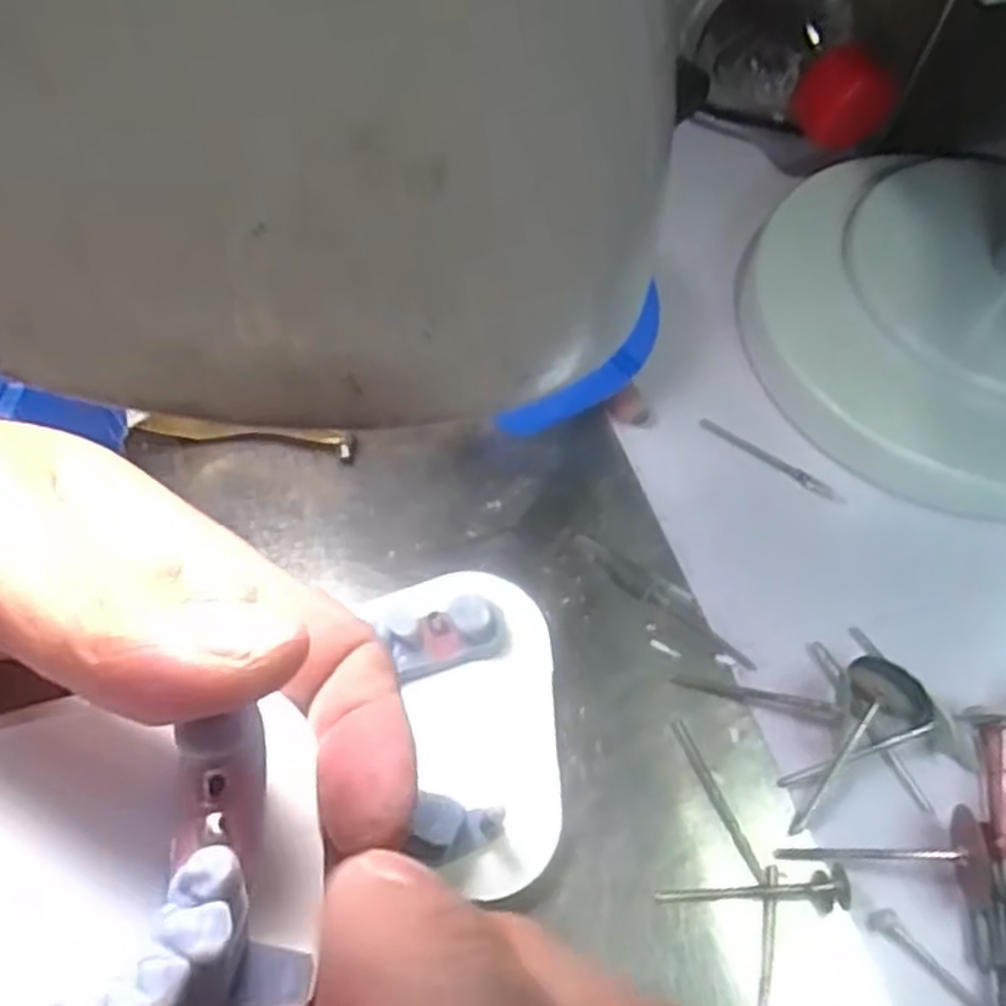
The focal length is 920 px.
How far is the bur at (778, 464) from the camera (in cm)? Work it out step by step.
Opposite edges: (701, 420), (838, 499)
Real span ≈ 5.0 cm
Apparent span = sqrt((838 - 701)^2 + (499 - 420)^2) = 158 px
Depth = focal length * real span / apparent span = 920 * 5.0 / 158 = 29.1 cm
